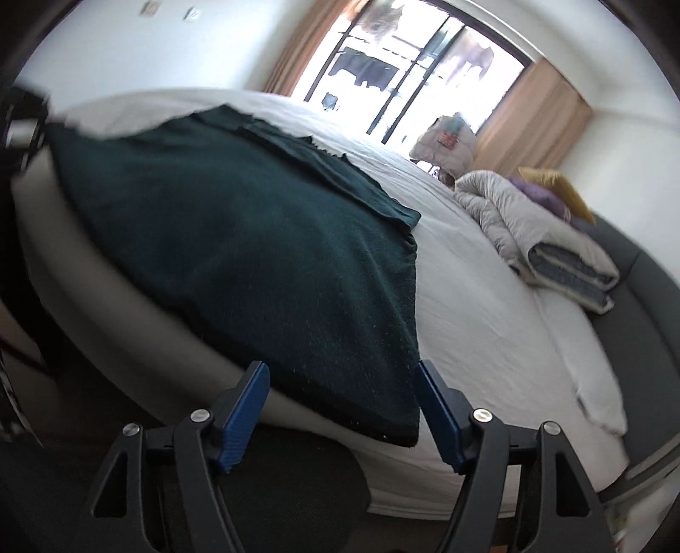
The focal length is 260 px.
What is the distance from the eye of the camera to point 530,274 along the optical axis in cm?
82.4

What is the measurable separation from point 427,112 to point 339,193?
244.9 centimetres

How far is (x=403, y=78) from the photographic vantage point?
1.812 metres

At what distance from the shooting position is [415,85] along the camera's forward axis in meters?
1.840

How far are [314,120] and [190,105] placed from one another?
1.987ft

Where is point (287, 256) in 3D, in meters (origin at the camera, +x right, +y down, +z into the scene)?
(-0.047, -0.034, 0.226)

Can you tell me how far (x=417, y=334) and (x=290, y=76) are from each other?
8.427 feet

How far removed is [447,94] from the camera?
6.093 feet

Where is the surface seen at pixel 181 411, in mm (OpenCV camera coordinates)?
(-99, 73, 129)

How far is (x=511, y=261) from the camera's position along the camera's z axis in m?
0.850

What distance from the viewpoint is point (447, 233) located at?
0.622 metres

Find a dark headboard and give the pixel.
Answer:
(638,298)

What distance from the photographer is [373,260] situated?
0.305 metres

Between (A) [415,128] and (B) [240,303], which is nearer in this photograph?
(B) [240,303]

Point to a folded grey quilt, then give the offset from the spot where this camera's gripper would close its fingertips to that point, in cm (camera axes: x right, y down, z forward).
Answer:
(548, 238), offset (76.2, -24.1, 58.6)

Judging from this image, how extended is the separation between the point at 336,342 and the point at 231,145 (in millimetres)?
335

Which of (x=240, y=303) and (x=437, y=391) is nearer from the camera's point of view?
(x=437, y=391)

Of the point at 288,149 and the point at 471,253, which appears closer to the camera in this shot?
the point at 288,149

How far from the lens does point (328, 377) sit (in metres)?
0.167
